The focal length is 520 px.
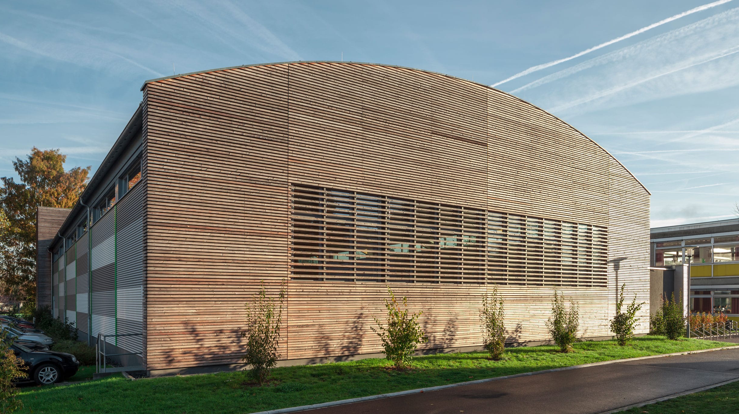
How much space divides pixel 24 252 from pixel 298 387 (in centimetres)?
5338

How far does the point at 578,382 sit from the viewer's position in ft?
44.7

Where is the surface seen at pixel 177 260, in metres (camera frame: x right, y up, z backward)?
(-4.81, -1.34, -12.90)

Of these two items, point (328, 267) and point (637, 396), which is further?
point (328, 267)

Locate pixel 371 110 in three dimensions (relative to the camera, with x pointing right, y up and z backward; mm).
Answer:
(80, 3162, -16952)

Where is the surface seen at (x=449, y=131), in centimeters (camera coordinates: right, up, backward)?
(291, 275, -1881)

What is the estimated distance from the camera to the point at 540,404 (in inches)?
431

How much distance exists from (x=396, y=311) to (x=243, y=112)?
7.49 metres

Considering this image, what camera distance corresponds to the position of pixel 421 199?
57.8ft

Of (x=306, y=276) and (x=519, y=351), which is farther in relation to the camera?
(x=519, y=351)

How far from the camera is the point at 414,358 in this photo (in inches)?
630

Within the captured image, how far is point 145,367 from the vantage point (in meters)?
12.3

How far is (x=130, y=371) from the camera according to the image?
41.4 feet

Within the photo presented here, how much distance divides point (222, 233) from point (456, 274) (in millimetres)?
8537

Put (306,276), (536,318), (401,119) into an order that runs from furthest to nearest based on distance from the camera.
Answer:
1. (536,318)
2. (401,119)
3. (306,276)

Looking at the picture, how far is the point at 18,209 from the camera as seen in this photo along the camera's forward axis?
53.3 m

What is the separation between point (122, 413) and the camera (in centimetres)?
927

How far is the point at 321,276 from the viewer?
15024 mm

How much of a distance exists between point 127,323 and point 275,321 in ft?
16.4

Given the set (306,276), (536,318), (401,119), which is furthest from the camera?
(536,318)

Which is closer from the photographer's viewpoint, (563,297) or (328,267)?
(328,267)

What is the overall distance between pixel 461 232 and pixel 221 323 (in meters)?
9.10

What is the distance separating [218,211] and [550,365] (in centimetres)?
1112
